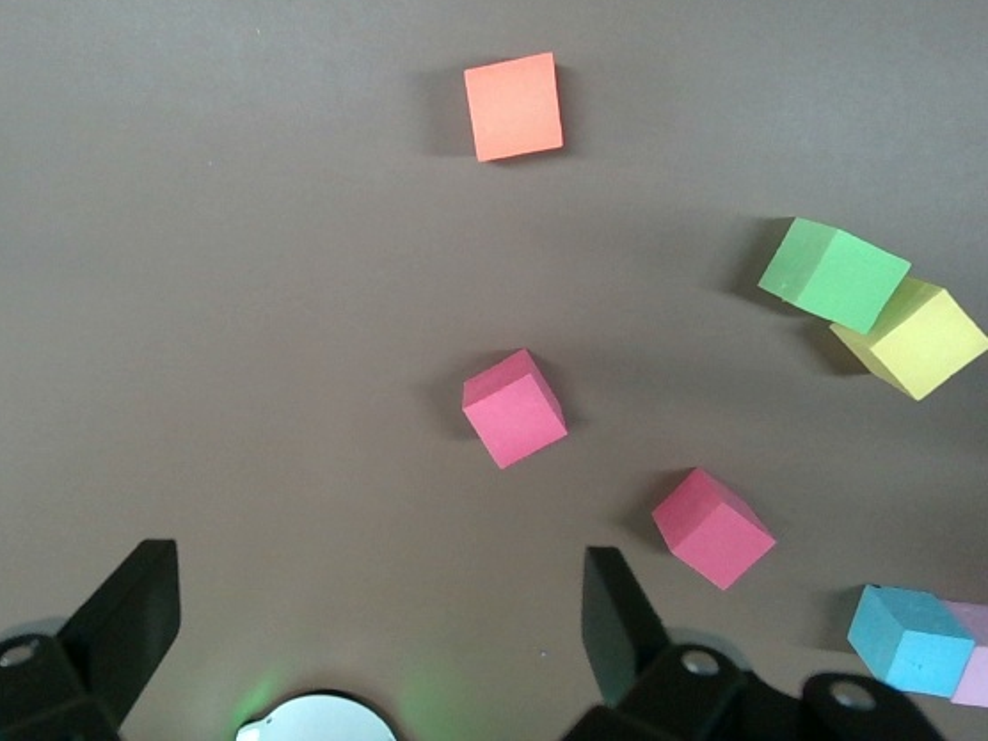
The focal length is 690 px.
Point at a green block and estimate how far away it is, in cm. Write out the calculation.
Position in the image: (832, 274)
Opposite edges: (816, 314), (852, 236)
Span in the image = √((852 - 816)² + (314 - 236)²) = 86 px
Actual span ≈ 5.8 cm
Distance = focal length × actual span / span in the image = 690 × 5.8 / 86 = 46.5 cm
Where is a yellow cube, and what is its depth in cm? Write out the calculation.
Position in the image: (923, 340)
Opposite edges: (888, 304), (945, 381)
Span in the image = √((945 - 888)² + (381 - 304)²) = 96 px
Actual span ≈ 6.9 cm
Distance = focal length × actual span / span in the image = 690 × 6.9 / 96 = 49.6 cm
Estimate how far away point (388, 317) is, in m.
0.576
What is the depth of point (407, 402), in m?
0.596
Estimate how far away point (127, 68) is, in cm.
53.0
